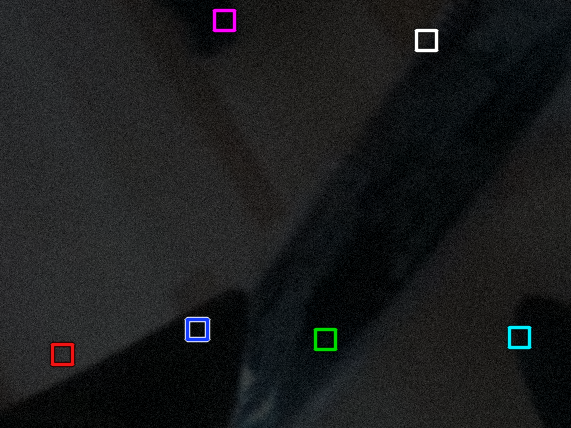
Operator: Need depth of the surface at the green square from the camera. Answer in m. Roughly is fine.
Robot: 0.12 m.
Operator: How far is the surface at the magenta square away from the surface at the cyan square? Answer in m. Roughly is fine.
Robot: 0.09 m.
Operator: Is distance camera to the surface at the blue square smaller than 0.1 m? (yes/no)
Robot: Yes.
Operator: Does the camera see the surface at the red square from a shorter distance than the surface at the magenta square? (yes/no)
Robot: No.
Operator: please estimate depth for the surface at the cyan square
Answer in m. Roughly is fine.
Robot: 0.10 m.
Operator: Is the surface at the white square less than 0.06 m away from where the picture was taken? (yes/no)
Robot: No.
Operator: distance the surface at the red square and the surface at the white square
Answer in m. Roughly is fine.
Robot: 0.14 m.
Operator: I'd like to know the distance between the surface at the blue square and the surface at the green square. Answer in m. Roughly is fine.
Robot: 0.05 m.
